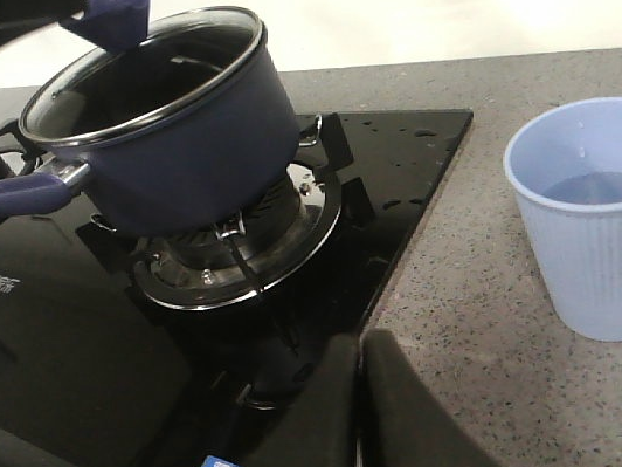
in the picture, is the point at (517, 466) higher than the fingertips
No.
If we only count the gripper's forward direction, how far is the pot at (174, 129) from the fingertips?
Around 23.6 centimeters to go.
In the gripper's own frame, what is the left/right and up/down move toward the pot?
You'd go 10.8 centimeters left and 0.2 centimeters up.
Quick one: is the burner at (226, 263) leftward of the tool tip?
Yes
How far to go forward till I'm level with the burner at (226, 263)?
Roughly 28.4 centimeters ahead of the tips.
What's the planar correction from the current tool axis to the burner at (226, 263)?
It's 9.8 centimeters left and 10.7 centimeters down in the gripper's frame.
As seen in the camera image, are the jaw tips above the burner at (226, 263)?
No.
